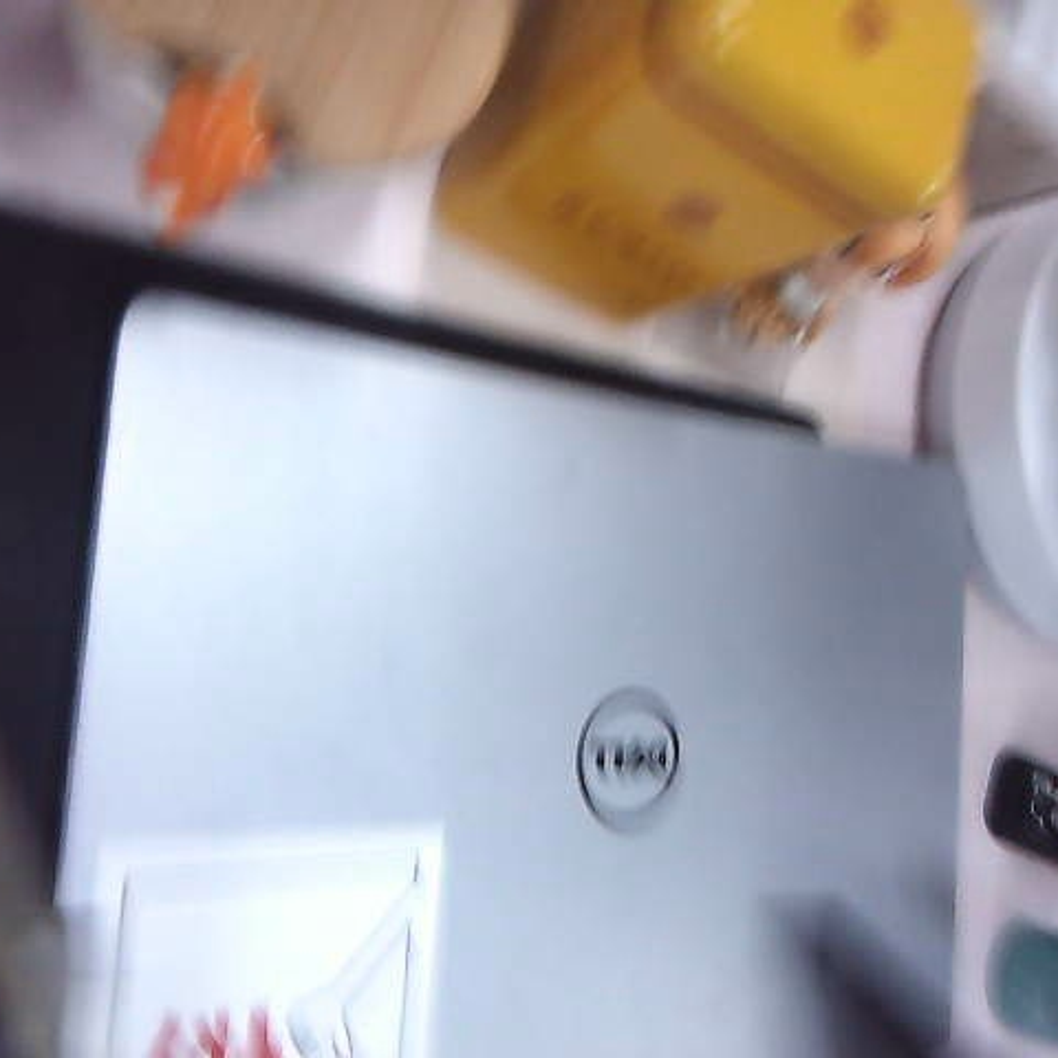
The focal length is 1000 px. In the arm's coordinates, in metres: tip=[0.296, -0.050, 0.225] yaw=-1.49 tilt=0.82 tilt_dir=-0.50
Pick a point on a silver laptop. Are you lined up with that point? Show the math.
Silver laptop: at (486, 684)
Spot straight below the gripper: (144, 736)
Offset right in the picture ≈ 0.095 m
Offset up in the picture ≈ 0.011 m
Picture right, in the arm's axes = (cos(yaw), sin(yaw)) = (cos(-1.49), sin(-1.49)) = (0.081, -0.997)
Picture up, in the arm's axes = (-sin(yaw), cos(yaw)) = (0.997, 0.081)
Move = offset right * picture right + offset up * picture up = 0.095 * (0.081, -0.997) + 0.011 * (0.997, 0.081) = (0.019, -0.094) m
Goal = tip + move = (0.296, -0.050) + (0.019, -0.094) = (0.315, -0.144) m
Length of the move = sqrt(0.019^2 + (-0.094)^2) = 0.096 m
Lined up (within 0.02 m)? 0.096 >= 0.02, so no
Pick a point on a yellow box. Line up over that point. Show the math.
Yellow box: at (750, 133)
Spot straight below the gripper: (144, 736)
Offset right in the picture ≈ 0.104 m
Offset up in the picture ≈ 0.139 m
Picture right, in the arm's axes = (cos(yaw), sin(yaw)) = (cos(-1.49), sin(-1.49)) = (0.081, -0.997)
Picture up, in the arm's axes = (-sin(yaw), cos(yaw)) = (0.997, 0.081)
Move = offset right * picture right + offset up * picture up = 0.104 * (0.081, -0.997) + 0.139 * (0.997, 0.081) = (0.147, -0.092) m
Goal = tip + move = (0.296, -0.050) + (0.147, -0.092) = (0.443, -0.142) m
Length of the move = sqrt(0.147^2 + (-0.092)^2) = 0.173 m
Lined up before the move (within 0.02 m)? 0.173 >= 0.02, so no
